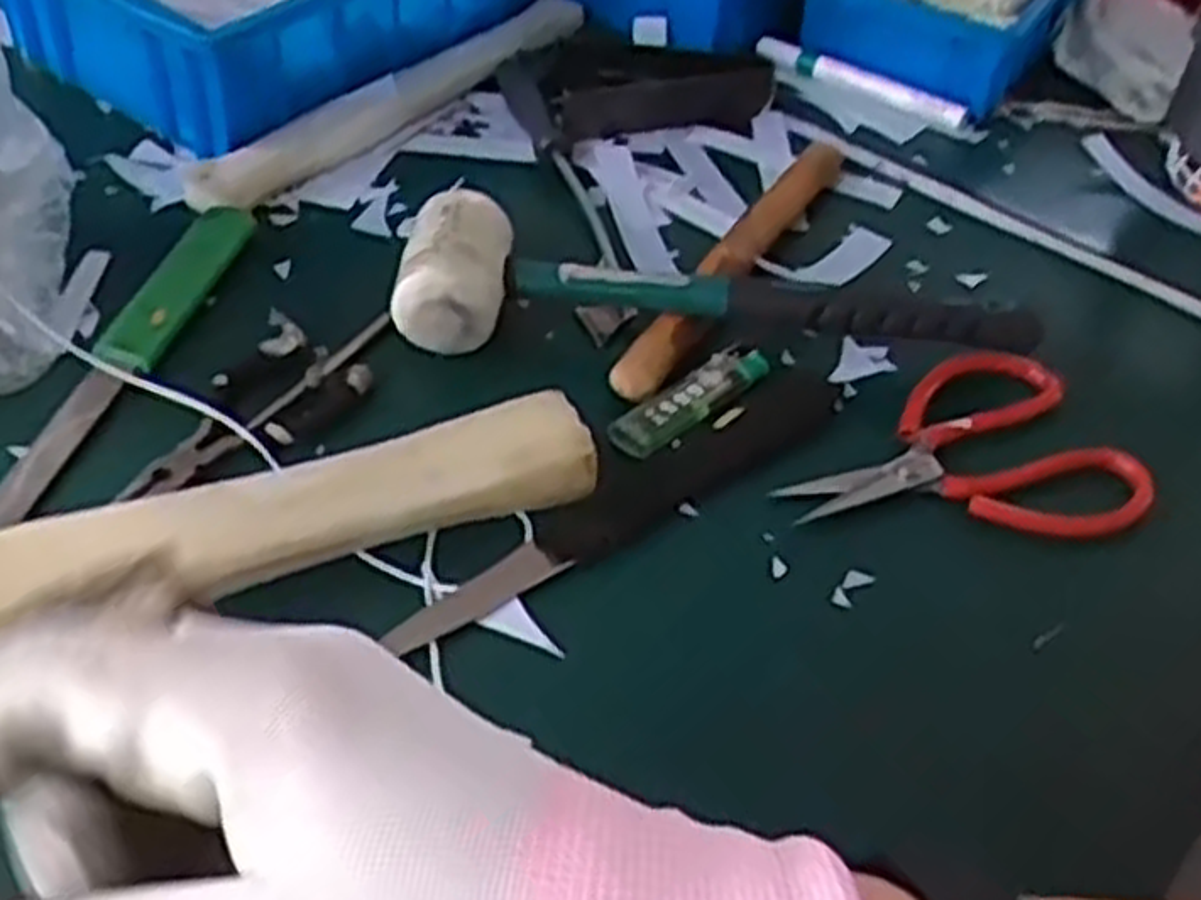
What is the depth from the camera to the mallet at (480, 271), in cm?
57.8
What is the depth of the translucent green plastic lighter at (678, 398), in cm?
55.3
